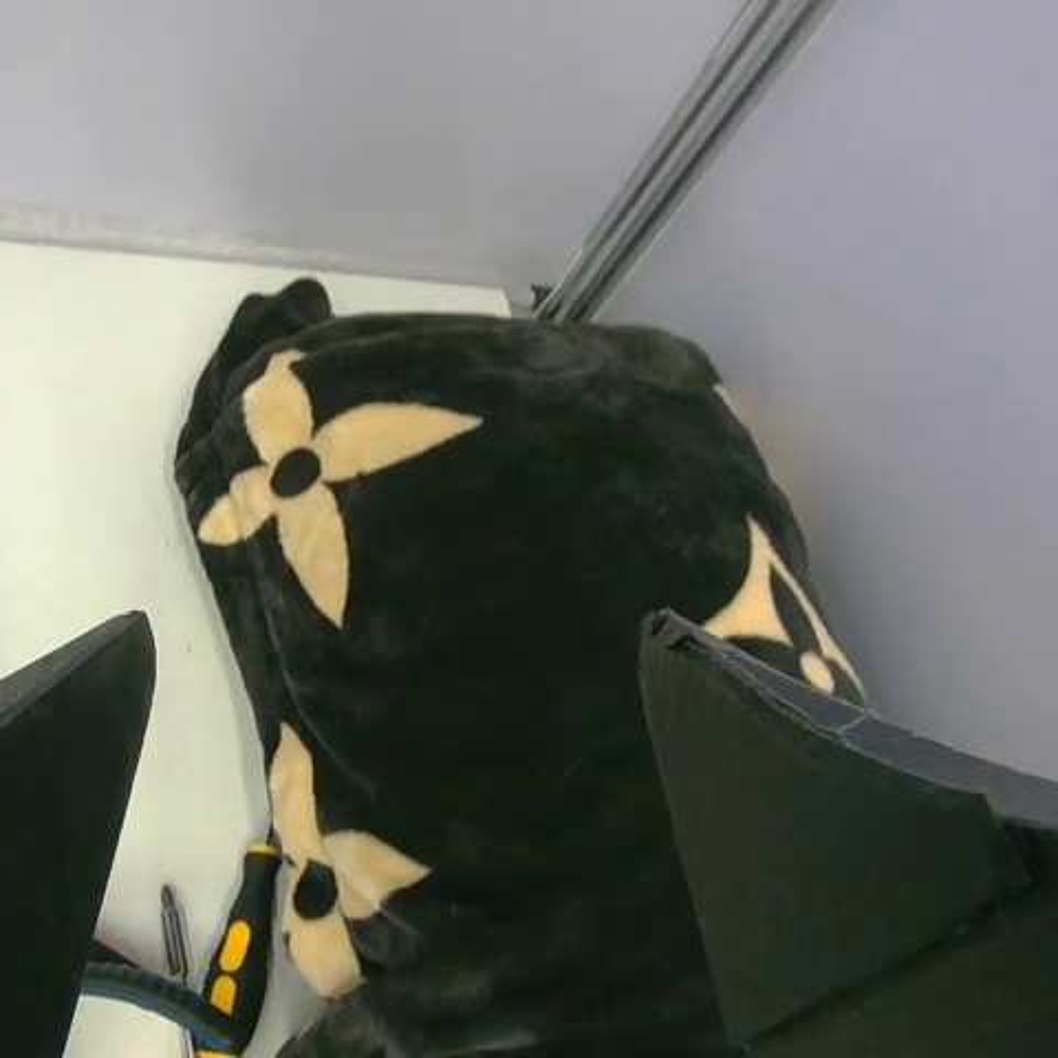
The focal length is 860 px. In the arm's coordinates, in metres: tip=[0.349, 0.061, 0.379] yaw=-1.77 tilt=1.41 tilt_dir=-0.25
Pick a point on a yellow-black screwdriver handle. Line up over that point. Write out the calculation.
Yellow-black screwdriver handle: at (236, 979)
Spot straight below the gripper: (195, 889)
Error right in the picture ≈ 0.023 m
Error up in the picture ≈ -0.044 m
Picture right, in the arm's axes = (cos(yaw), sin(yaw)) = (cos(-1.77), sin(-1.77)) = (-0.198, -0.980)
Picture up, in the arm's axes = (-sin(yaw), cos(yaw)) = (0.980, -0.198)
Move = error right × picture right + error up × picture up = 0.023 × (-0.198, -0.980) + (-0.044) × (0.980, -0.198) = (-0.048, -0.014) m
New position = tip + move = (0.349, 0.061) + (-0.048, -0.014) = (0.301, 0.047) m
Length of the move = √((-0.048)² + (-0.014)²) = 0.050 m
Lined up before moving (within 0.02 m)? 0.050 ≥ 0.02, so no
